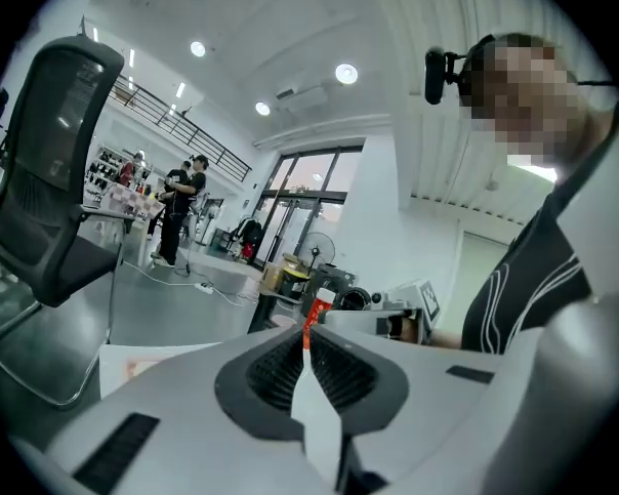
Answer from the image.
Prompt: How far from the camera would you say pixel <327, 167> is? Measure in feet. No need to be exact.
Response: 15 ft

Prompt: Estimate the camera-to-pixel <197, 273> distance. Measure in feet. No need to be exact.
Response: 7 ft

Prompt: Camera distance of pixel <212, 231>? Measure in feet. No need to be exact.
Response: 17 ft

